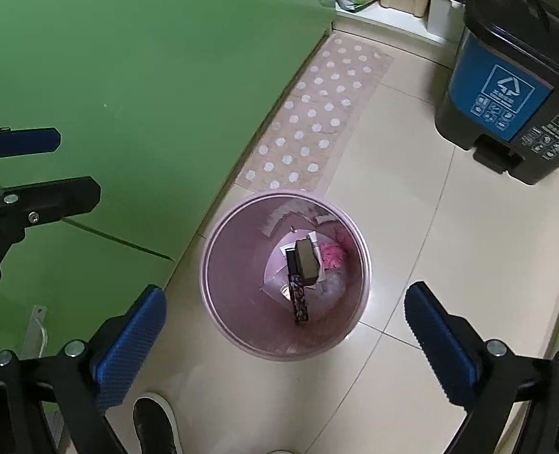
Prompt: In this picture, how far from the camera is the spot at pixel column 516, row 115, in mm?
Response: about 423 mm

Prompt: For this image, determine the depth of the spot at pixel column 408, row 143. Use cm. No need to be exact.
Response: about 67 cm

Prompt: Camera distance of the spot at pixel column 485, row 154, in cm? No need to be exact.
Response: about 59 cm

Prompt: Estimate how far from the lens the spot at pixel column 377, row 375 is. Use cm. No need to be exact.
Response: about 55 cm

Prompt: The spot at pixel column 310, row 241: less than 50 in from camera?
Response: yes

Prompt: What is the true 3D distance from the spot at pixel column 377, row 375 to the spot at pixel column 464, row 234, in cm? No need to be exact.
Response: about 38 cm

